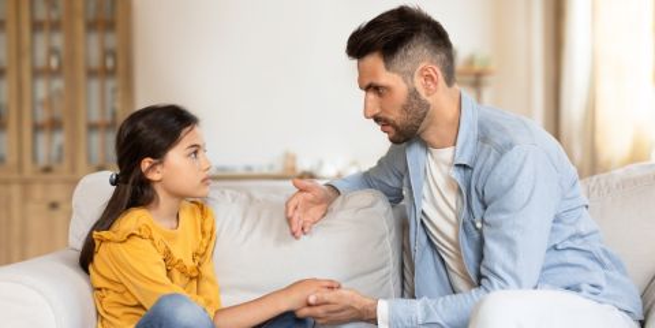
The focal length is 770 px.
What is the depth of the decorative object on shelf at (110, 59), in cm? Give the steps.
Edges: (110, 49), (110, 71)
Actual size ≈ 14.2 cm
Size in the image = 71 - 49 = 22 px
Depth = focal length × actual size / size in the image = 770 × 14.2 / 22 = 497.0 cm
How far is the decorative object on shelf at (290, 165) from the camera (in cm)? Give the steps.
Edges: (290, 151), (289, 175)
Actual size ≈ 15.0 cm
Size in the image = √((290 - 289)² + (175 - 151)²) = 24 px
Depth = focal length × actual size / size in the image = 770 × 15.0 / 24 = 481.2 cm
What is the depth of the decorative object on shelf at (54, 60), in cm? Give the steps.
Edges: (54, 47), (54, 70)
Actual size ≈ 14.5 cm
Size in the image = 70 - 47 = 23 px
Depth = focal length × actual size / size in the image = 770 × 14.5 / 23 = 485.4 cm
